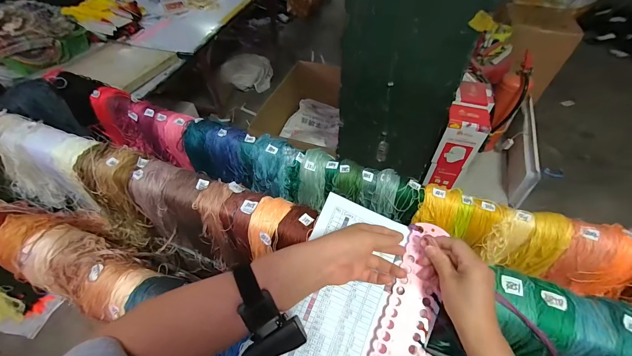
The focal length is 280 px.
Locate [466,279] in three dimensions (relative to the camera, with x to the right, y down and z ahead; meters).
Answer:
(0.180, 0.122, 0.337)

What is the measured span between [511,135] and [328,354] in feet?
4.944

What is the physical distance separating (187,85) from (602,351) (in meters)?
1.923

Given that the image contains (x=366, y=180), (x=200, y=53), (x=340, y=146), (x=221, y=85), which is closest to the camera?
(x=366, y=180)

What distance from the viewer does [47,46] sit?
139.3 centimetres

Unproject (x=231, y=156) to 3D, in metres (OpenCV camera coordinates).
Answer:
(-0.206, -0.053, 0.692)

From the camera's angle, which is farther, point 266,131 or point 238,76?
point 238,76

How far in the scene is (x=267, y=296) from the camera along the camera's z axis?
0.303 meters

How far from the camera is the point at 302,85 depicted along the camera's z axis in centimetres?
193.0

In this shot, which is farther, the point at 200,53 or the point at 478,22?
the point at 200,53

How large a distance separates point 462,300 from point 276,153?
18.12 inches

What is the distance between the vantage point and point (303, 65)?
5.896 ft

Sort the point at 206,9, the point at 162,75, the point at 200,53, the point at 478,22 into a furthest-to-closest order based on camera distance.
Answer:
1. the point at 206,9
2. the point at 200,53
3. the point at 162,75
4. the point at 478,22

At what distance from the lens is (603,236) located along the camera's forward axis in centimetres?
51.7

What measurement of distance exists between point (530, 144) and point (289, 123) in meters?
1.245

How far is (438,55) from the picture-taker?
83.5cm

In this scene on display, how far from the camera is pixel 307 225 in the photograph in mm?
461

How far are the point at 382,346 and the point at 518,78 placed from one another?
1.340 meters

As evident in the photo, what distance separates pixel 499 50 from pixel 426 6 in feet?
3.180

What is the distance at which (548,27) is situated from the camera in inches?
58.52

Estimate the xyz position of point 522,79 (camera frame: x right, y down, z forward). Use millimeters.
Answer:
(881, -422, 1204)

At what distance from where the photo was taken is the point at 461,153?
110.8 cm
